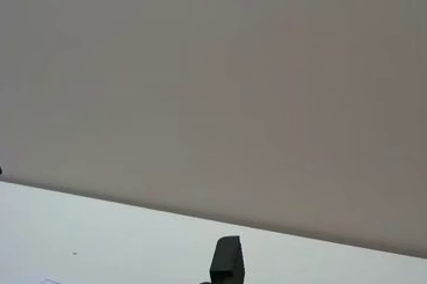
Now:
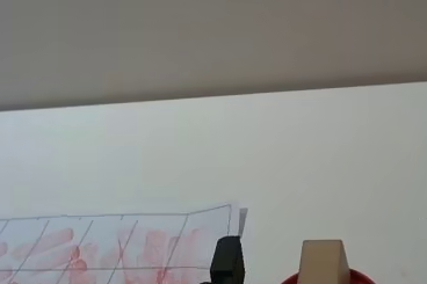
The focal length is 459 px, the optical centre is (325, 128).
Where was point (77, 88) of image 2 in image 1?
[206, 202]
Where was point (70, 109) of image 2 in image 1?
[197, 218]
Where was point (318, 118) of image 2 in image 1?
[409, 281]
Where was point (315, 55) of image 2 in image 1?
[413, 226]
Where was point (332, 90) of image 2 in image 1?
[422, 259]
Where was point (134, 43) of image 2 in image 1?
[270, 181]
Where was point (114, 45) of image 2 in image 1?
[253, 178]
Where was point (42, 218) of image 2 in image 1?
out of view
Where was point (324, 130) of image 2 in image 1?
out of view
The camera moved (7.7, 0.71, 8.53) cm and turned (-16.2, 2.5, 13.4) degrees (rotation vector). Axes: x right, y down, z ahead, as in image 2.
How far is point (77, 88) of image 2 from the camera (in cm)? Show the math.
Match in image 1: (206, 202)
Lens distortion: small
With the camera's turn undone = (206, 202) rotated by (16.2, -2.5, -13.4) degrees = (192, 101)
Disparity in x = 192 - 77 = 115 px
Pixels from centre = 192 - 325 = -133 px
Depth = (focal length × move right - pixels from centre × move ahead) / disparity = (459 × 7.7 - (-133) × 8.53) / 115 = (3534.3 - (-1134.49)) / 115 = 4668.79 / 115 = 40.6 cm
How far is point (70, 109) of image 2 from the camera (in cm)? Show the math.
Match in image 1: (197, 218)
Lens distortion: small
With the camera's turn undone = (197, 218) rotated by (16.2, -2.5, -13.4) degrees = (188, 118)
Disparity in x = 188 - 70 = 118 px
Pixels from centre = 188 - 325 = -137 px
Depth = (focal length × move right - pixels from centre × move ahead) / disparity = (459 × 7.7 - (-137) × 8.53) / 118 = (3534.3 - (-1168.61)) / 118 = 4702.91 / 118 = 39.9 cm
